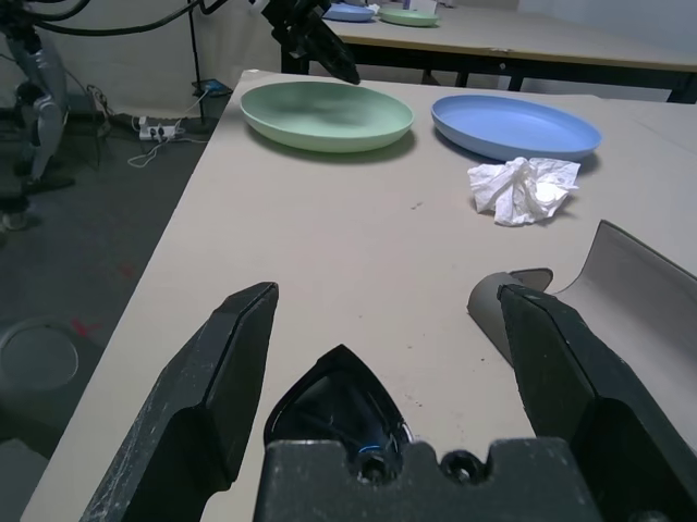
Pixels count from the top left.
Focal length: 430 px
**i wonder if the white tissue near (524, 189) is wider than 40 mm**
Yes.

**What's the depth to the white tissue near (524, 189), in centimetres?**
About 34.4 cm.

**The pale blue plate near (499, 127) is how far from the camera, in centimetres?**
About 52.9 cm.

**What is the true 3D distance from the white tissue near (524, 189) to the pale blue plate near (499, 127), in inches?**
About 8.6 in.

